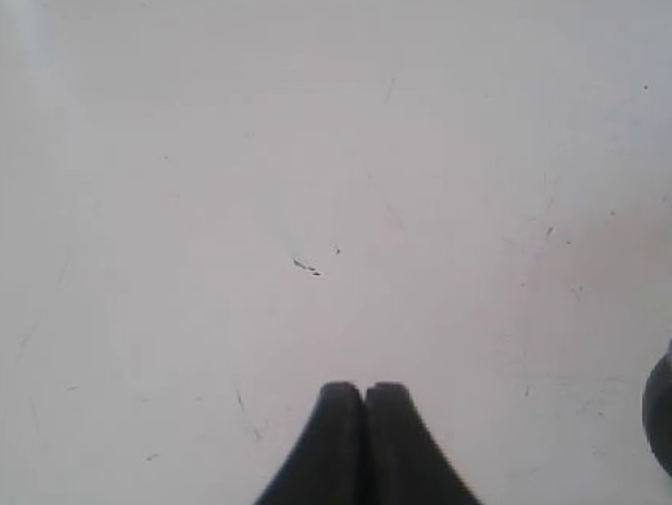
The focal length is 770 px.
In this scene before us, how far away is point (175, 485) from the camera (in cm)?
24.8

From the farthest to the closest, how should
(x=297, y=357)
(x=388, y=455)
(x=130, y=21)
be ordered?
1. (x=130, y=21)
2. (x=297, y=357)
3. (x=388, y=455)

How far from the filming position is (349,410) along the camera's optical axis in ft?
0.34

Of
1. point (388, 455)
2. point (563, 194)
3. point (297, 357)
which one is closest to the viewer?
point (388, 455)

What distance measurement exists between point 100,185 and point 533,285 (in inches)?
7.87

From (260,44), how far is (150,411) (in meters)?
0.26

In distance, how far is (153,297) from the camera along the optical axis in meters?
0.31

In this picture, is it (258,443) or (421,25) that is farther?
(421,25)

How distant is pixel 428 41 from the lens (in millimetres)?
457

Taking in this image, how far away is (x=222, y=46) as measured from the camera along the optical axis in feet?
1.50

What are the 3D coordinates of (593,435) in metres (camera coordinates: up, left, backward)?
(-0.061, -0.086, -0.257)

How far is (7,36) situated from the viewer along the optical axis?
468 mm

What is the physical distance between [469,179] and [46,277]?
0.623 ft

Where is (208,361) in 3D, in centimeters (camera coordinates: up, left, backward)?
(-4.0, 4.6, -28.3)

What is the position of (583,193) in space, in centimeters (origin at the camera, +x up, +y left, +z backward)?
(2.7, -11.3, -34.9)

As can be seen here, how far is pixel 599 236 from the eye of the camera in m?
0.33

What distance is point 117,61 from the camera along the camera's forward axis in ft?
1.46

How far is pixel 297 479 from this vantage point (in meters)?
0.09

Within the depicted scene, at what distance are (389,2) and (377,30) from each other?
0.04 m

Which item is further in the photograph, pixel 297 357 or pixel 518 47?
pixel 518 47

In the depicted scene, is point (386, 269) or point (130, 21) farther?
point (130, 21)

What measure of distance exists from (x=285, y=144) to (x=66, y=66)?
0.15 m

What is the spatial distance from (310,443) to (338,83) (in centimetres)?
34.6
